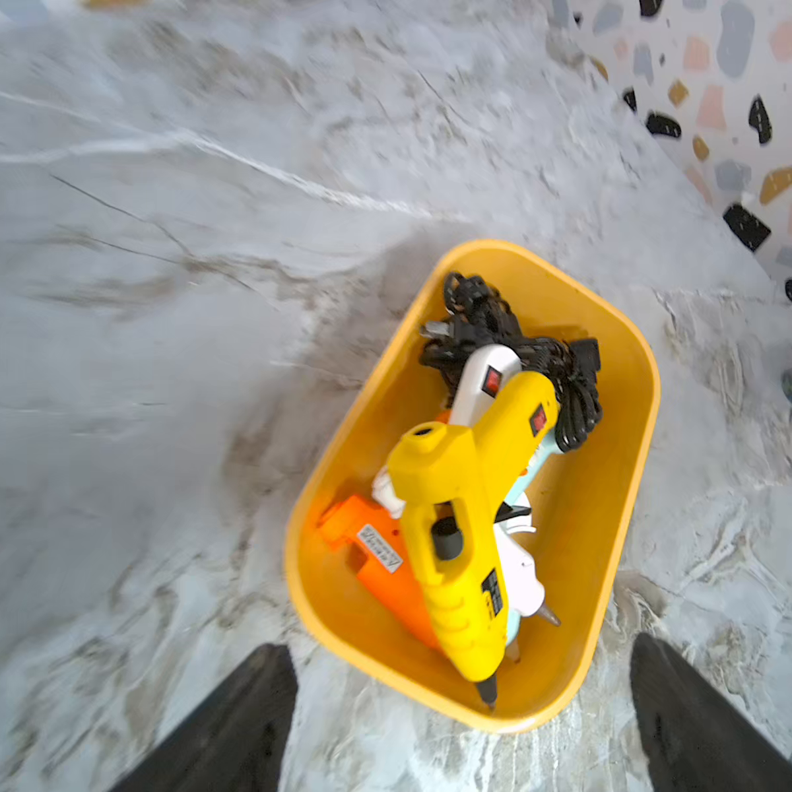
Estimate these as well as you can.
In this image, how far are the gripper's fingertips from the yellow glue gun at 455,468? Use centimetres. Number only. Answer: 7.8
